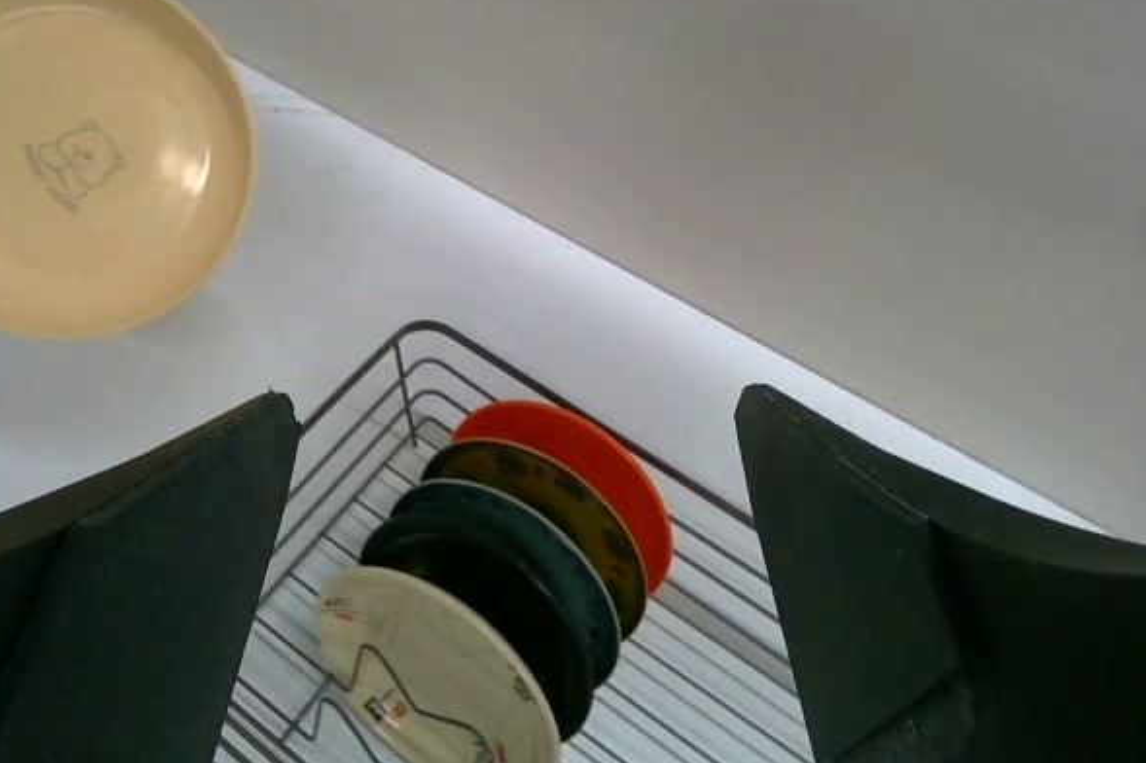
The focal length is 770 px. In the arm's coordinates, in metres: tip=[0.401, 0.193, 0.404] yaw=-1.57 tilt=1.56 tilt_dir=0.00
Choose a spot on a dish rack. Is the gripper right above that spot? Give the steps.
Dish rack: pixel (701, 688)
Spot straight below the gripper: (446, 736)
Gap right in the image ≈ 0.159 m
Gap up in the image ≈ 0.038 m
Image right, in the arm's axes = (cos(yaw), sin(yaw)) = (cos(-1.57), sin(-1.57)) = (0.001, -1.000)
Image up, in the arm's axes = (-sin(yaw), cos(yaw)) = (1.000, 0.001)
Move = gap right · image right + gap up · image up = 0.159 · (0.001, -1.000) + 0.038 · (1.000, 0.001) = (0.038, -0.159) m
Goal = tip + move = (0.401, 0.193) + (0.038, -0.159) = (0.439, 0.034) m
Length of the move = √(0.038² + (-0.159)²) = 0.163 m
Lined up (within 0.02 m)? 0.163 ≥ 0.02, so no
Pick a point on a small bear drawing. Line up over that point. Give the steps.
Small bear drawing: pixel (78, 162)
Spot straight below the gripper: (446, 736)
Gap right in the image ≈ -0.232 m
Gap up in the image ≈ 0.257 m
Image right, in the arm's axes = (cos(yaw), sin(yaw)) = (cos(-1.57), sin(-1.57)) = (0.001, -1.000)
Image up, in the arm's axes = (-sin(yaw), cos(yaw)) = (1.000, 0.001)
Move = gap right · image right + gap up · image up = -0.232 · (0.001, -1.000) + 0.257 · (1.000, 0.001) = (0.257, 0.232) m
Goal = tip + move = (0.401, 0.193) + (0.257, 0.232) = (0.658, 0.425) m
Length of the move = √(0.257² + 0.232²) = 0.346 m
Lined up before the move (within 0.02 m)? 0.346 ≥ 0.02, so no
